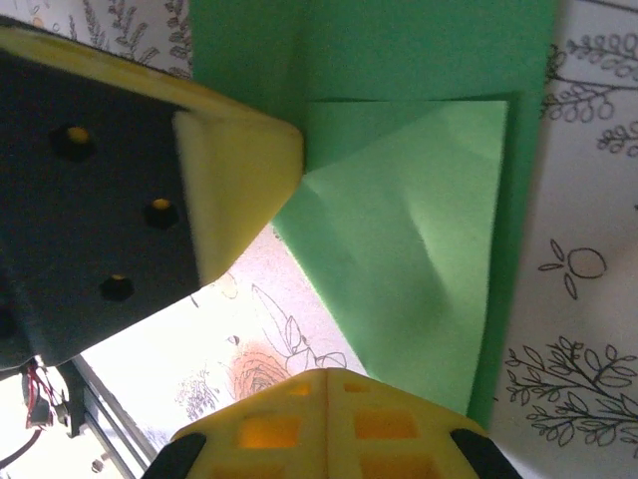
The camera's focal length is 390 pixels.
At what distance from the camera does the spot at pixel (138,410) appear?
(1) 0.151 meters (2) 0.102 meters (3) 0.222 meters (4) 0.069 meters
3

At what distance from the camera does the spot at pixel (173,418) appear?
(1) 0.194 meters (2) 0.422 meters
1

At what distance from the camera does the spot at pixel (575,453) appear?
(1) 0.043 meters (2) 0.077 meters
2

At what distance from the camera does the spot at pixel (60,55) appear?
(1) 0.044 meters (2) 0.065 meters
2

